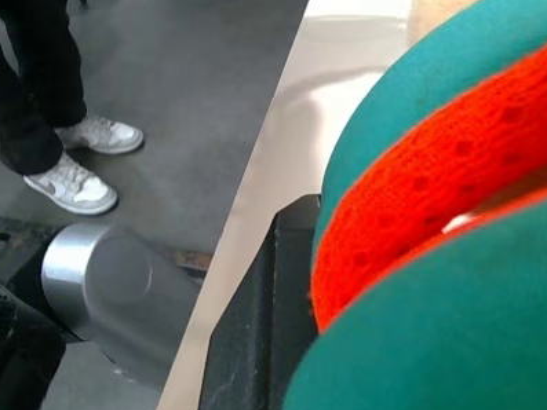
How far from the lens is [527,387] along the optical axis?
0.04m

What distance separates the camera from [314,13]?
465mm

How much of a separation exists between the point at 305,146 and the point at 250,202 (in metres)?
0.05

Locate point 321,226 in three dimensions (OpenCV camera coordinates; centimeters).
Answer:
(0.6, 0.2, 6.5)

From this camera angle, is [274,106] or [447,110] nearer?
[447,110]

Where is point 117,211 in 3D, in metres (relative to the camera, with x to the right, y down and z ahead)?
(-0.343, 0.012, 1.222)

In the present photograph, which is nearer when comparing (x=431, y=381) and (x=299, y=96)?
(x=431, y=381)

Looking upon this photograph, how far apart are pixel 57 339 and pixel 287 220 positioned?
0.996ft

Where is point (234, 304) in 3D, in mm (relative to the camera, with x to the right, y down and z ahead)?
(-5, 14, 76)

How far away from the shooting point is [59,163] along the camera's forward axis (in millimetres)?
1168

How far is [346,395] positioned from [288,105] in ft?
1.15

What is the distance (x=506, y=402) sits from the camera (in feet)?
0.15

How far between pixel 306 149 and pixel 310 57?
0.10m

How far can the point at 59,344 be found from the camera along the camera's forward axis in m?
0.34

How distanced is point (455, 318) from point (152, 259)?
0.37 m

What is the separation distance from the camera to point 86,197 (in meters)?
1.20

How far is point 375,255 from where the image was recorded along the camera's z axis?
0.198 ft

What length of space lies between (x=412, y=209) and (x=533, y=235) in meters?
0.01

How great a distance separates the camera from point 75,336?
0.38 m

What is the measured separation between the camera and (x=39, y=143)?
3.677ft
